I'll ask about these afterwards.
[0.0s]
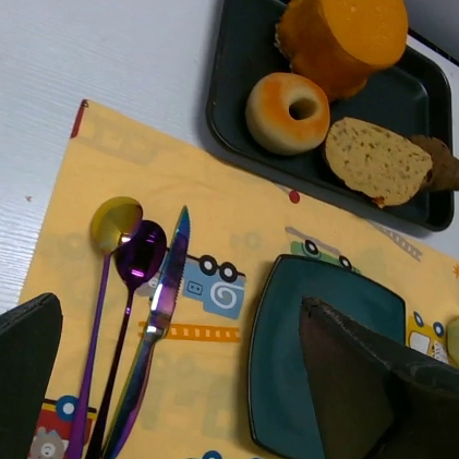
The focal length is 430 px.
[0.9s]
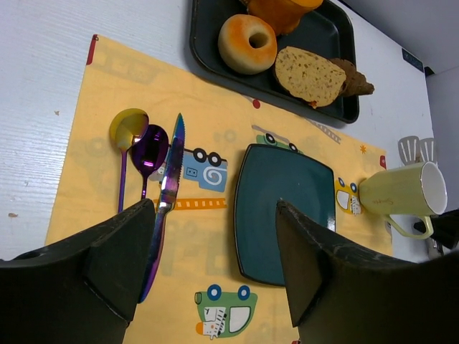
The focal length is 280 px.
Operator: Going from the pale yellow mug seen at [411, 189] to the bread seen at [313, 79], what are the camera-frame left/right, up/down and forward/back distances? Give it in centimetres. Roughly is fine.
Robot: 15cm to the left, then 17cm up, then 1cm forward
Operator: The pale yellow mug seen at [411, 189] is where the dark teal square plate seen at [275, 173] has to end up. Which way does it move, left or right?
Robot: Right
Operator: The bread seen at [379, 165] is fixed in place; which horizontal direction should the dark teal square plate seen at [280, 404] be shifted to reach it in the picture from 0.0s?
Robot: Right
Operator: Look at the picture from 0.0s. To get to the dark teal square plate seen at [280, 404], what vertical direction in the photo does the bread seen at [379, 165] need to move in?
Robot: Down
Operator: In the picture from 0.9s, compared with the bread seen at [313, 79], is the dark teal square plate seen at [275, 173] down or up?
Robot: Down
